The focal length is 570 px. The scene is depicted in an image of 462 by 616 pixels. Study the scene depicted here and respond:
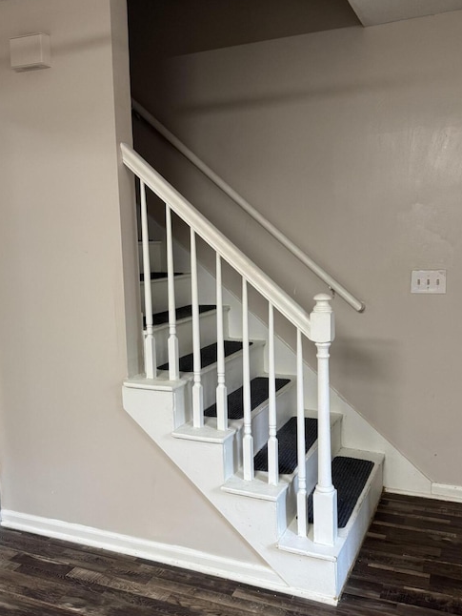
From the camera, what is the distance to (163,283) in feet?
9.56

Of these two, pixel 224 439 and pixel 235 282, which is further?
pixel 235 282

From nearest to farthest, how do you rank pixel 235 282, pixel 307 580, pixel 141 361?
pixel 307 580 → pixel 141 361 → pixel 235 282

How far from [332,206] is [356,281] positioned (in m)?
0.41

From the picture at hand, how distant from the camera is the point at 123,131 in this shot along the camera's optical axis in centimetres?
232

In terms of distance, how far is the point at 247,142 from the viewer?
10.2 ft

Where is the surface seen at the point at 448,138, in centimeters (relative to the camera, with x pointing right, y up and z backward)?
(102, 79, -270)

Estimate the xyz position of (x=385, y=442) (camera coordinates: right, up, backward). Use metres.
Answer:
(0.80, -0.70, -2.96)

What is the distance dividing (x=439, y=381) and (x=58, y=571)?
196 centimetres

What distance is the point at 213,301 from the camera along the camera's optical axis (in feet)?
11.1

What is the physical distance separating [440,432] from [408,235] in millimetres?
1000

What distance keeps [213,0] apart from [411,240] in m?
1.70

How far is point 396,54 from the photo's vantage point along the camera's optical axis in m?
2.75

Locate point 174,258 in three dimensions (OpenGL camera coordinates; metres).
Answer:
(-0.34, 0.30, -3.47)

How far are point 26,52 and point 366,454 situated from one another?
245 cm

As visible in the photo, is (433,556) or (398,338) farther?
(398,338)

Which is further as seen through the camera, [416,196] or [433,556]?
[416,196]

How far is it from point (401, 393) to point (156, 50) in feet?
7.77

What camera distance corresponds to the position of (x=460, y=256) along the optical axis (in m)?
2.74

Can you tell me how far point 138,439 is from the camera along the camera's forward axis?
238 centimetres

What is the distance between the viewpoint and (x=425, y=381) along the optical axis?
9.38 feet

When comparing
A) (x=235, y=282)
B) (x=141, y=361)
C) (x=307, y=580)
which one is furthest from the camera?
(x=235, y=282)

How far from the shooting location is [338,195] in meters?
2.95
